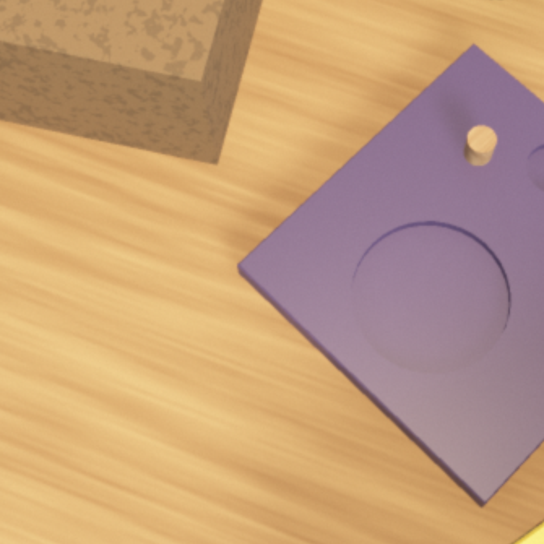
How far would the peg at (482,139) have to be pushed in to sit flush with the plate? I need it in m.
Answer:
0.010
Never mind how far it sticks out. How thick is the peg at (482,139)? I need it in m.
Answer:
0.008
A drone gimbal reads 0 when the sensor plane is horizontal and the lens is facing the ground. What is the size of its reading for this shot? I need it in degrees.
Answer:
18
